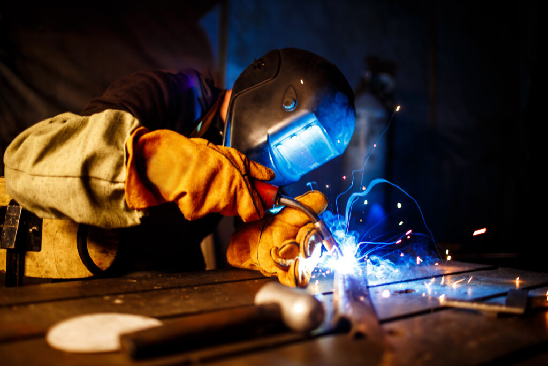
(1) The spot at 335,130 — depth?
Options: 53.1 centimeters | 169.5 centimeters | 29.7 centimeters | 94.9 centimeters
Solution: 94.9 centimeters
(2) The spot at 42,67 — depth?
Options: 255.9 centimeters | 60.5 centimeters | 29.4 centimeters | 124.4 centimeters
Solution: 124.4 centimeters
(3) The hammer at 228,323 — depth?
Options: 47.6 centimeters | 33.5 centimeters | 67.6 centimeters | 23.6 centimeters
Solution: 47.6 centimeters
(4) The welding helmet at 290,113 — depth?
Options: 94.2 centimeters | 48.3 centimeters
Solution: 94.2 centimeters
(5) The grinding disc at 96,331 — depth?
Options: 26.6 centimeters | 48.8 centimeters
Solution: 48.8 centimeters
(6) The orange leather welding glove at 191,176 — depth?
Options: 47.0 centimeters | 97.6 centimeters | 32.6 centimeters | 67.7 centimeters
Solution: 67.7 centimeters
